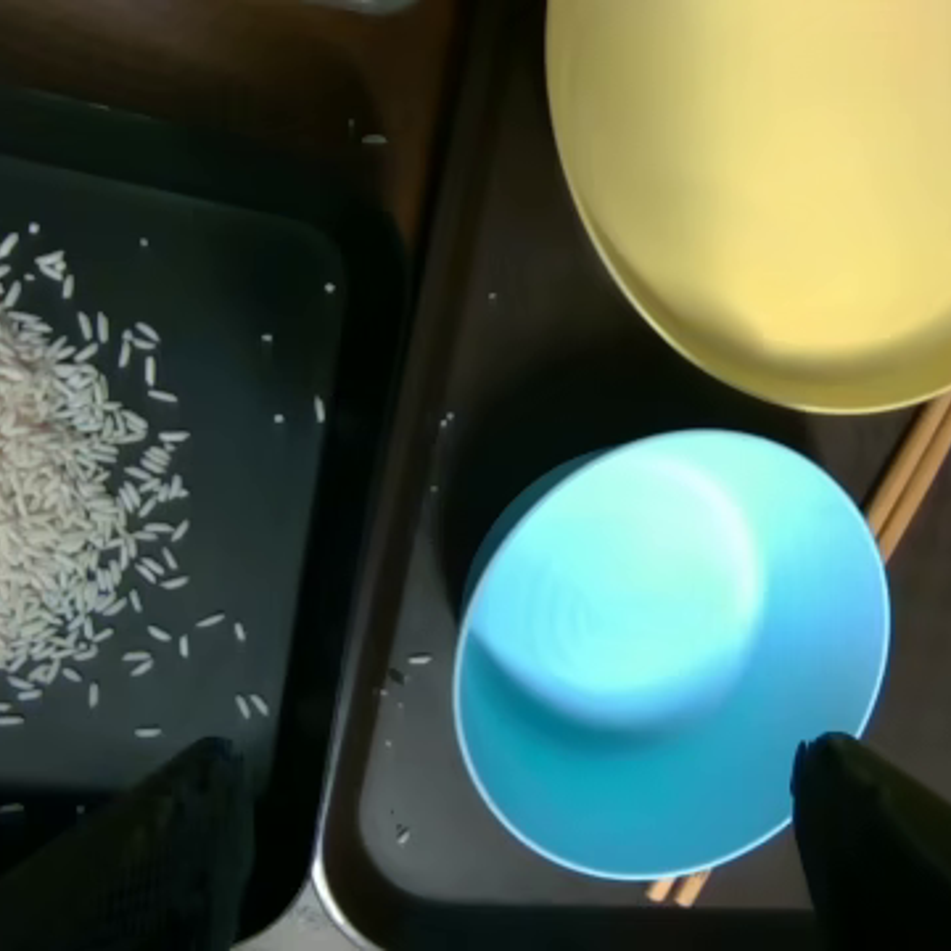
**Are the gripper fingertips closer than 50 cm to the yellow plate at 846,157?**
Yes.

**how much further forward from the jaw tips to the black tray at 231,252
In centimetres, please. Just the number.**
14.3

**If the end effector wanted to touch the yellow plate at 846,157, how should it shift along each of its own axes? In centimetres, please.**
9.7 to the right, 4.6 up and 19.5 forward

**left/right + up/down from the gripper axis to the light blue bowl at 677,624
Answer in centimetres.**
4.9 to the right and 8.3 down

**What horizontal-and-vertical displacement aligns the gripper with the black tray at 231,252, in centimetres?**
7.0 to the left and 2.9 up

